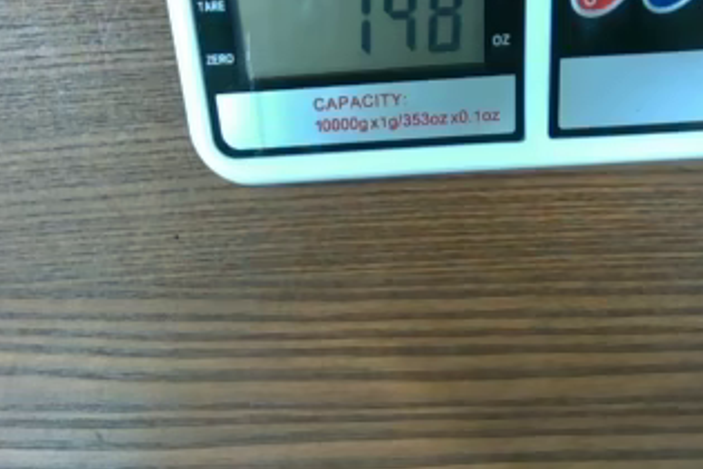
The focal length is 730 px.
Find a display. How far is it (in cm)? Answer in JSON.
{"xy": [344, 23], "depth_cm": 15.0}
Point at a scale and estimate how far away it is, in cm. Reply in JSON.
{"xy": [420, 36], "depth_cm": 15.1}
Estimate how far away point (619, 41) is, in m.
0.151
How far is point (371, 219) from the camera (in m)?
0.182
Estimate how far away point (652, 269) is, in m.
0.184
